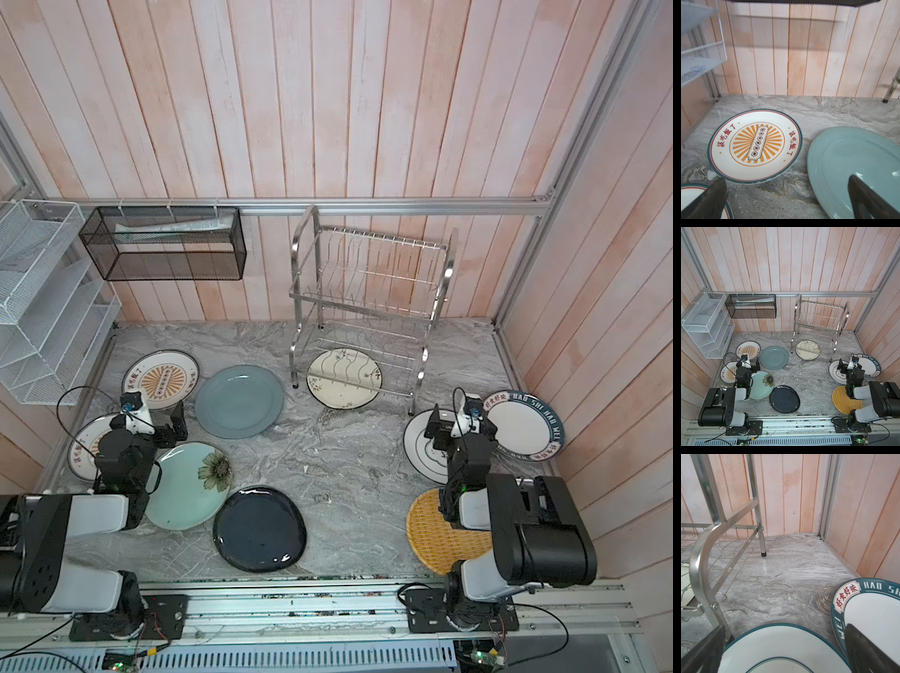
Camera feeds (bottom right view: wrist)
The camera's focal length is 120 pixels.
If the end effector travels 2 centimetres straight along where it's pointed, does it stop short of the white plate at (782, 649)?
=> yes
